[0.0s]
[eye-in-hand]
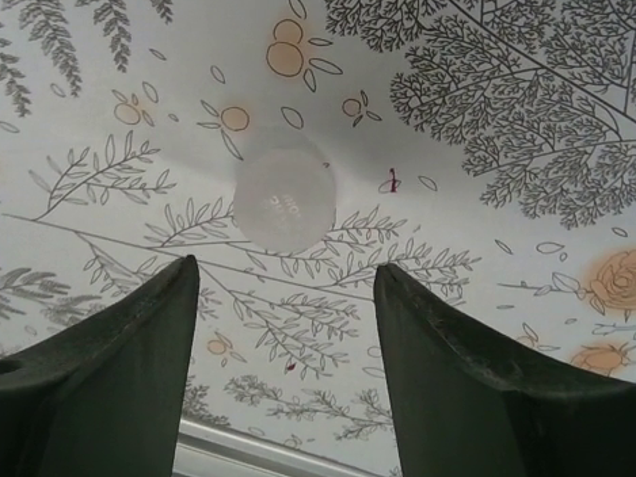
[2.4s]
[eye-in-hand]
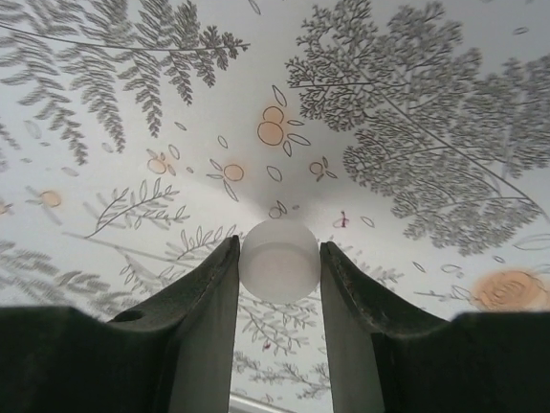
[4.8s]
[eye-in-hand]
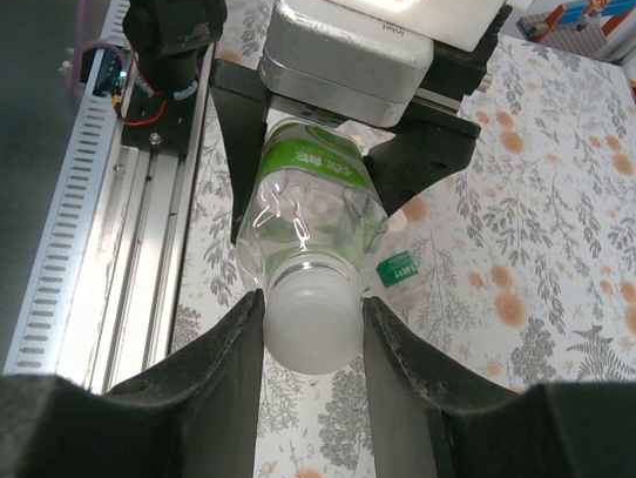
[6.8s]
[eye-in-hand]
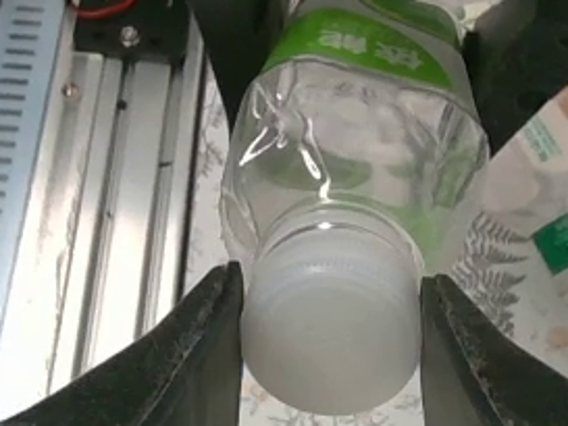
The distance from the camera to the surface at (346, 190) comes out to 0.166 m.
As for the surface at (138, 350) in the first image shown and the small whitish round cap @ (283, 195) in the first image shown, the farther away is the small whitish round cap @ (283, 195) in the first image shown.
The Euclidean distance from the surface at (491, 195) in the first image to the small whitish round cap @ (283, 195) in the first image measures 0.067 m.
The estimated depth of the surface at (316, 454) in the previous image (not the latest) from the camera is 0.424 m.
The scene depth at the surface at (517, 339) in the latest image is 0.468 m.
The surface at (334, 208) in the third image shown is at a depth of 0.178 m.
